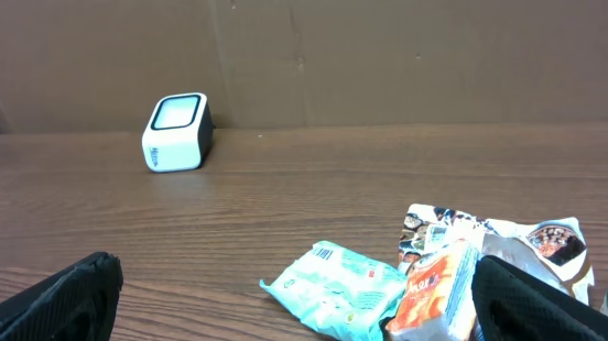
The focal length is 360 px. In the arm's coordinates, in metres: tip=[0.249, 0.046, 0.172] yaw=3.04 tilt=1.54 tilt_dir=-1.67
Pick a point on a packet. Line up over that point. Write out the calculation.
Packet: pixel (339, 289)
Spot straight below the gripper: below the picture
Offset right in the picture ≈ 0.010 m
Offset up in the picture ≈ 0.137 m
Picture right, in the arm's axes = (cos(yaw), sin(yaw)) = (cos(3.04), sin(3.04)) = (-0.995, 0.101)
Picture up, in the arm's axes = (-sin(yaw), cos(yaw)) = (-0.101, -0.995)
Move = offset right × picture right + offset up × picture up = 0.010 × (-0.995, 0.101) + 0.137 × (-0.101, -0.995) = (-0.024, -0.135) m
New position = tip + move = (0.249, 0.046) + (-0.024, -0.135) = (0.225, -0.089) m
Distance to move = √((-0.024)² + (-0.135)²) = 0.137 m
Lined up to begin with (within 0.02 m)? 0.137 ≥ 0.02, so no
